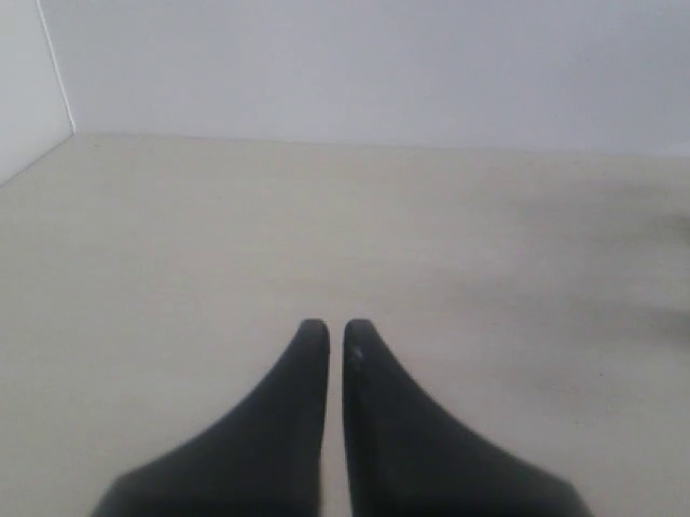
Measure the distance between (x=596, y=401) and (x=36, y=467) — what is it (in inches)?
12.72

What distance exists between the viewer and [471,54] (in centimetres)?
59.6

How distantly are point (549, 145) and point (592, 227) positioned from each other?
179 mm

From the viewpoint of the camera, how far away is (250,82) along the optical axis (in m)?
0.64

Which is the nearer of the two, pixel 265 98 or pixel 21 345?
pixel 21 345

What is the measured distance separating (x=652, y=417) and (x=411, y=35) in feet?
1.46

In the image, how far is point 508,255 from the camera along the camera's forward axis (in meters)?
0.46

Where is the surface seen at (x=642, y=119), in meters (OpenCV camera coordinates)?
(0.342, -0.132, 0.614)

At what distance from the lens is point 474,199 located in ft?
1.77

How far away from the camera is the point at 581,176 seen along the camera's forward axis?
583mm

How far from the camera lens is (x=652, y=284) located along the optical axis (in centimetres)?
42.1

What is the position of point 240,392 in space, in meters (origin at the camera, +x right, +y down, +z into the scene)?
(-0.064, 0.099, 0.332)

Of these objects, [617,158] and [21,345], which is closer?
[21,345]

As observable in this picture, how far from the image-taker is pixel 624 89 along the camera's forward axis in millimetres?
599

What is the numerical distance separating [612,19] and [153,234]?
1.693 feet

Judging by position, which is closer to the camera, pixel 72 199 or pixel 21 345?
pixel 21 345

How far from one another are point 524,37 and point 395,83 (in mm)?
147

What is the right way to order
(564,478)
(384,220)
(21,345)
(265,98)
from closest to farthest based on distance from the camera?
1. (564,478)
2. (21,345)
3. (384,220)
4. (265,98)

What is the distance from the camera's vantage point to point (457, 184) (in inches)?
22.37

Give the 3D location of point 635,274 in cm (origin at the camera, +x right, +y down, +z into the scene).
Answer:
(23.6, 3.2, 43.2)

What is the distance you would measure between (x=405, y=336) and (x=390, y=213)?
0.566ft

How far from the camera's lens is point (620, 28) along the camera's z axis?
0.57 m

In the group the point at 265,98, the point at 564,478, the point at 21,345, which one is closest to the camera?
the point at 564,478
